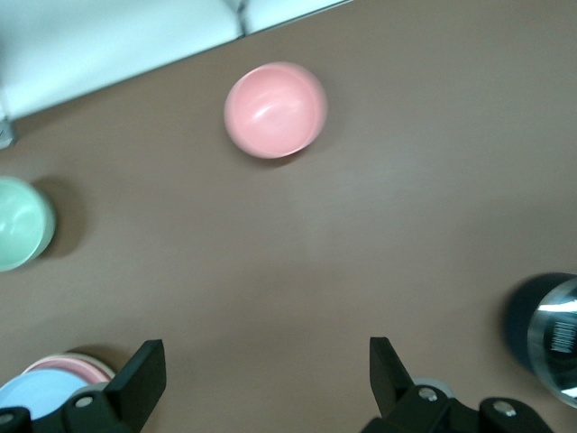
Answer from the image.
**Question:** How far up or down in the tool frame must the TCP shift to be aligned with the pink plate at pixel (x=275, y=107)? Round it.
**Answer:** up 7 inches

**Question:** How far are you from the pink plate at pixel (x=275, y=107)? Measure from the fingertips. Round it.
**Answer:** 17 inches

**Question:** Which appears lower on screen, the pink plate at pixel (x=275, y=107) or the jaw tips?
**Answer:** the jaw tips

